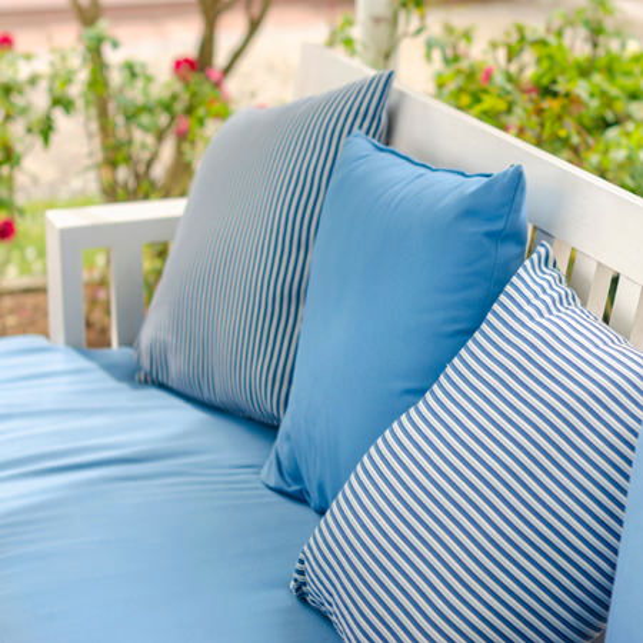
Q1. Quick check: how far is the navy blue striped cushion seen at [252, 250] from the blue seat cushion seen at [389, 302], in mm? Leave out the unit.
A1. 306

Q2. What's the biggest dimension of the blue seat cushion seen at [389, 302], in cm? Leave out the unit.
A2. 41.6

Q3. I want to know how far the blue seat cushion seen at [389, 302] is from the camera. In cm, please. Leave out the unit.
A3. 157.6

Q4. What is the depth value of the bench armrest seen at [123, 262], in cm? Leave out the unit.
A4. 208.9

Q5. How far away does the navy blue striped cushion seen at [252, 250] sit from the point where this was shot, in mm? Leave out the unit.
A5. 1820

